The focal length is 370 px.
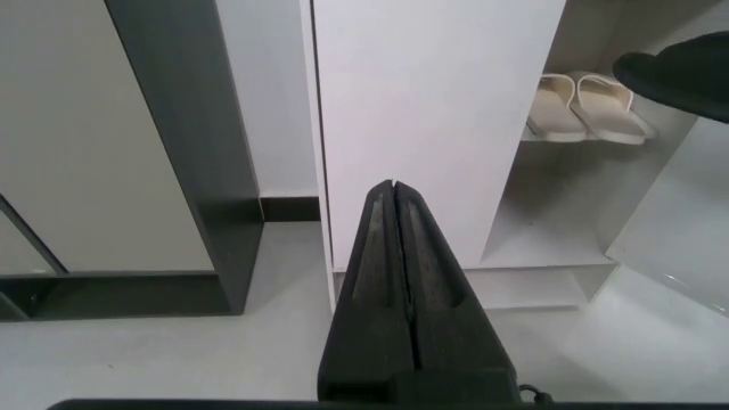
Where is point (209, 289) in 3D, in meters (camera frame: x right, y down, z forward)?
(-0.294, 0.150, 0.701)

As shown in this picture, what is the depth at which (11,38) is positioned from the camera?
1.241 ft

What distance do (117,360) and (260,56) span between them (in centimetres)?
59.9

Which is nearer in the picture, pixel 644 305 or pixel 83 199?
pixel 83 199

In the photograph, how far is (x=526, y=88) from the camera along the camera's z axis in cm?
42.0

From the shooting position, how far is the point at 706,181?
1.619ft

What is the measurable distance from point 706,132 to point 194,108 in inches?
27.14

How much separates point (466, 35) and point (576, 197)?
19.99 inches

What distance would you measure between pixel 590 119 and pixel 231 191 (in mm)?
602

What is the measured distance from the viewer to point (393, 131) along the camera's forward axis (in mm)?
455

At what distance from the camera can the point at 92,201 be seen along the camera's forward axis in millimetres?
519

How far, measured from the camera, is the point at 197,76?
54.0 cm

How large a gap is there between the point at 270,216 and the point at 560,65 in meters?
0.691

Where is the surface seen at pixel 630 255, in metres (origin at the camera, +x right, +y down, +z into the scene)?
(0.444, 0.075, 0.610)

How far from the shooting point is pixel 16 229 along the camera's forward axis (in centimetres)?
55.0

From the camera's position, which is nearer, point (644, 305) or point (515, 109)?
point (515, 109)

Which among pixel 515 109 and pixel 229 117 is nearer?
pixel 515 109

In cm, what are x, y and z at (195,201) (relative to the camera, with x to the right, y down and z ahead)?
(-24.3, -1.4, 53.1)

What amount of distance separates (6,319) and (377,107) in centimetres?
81.3

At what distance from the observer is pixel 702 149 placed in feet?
1.581

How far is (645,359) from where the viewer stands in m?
0.668
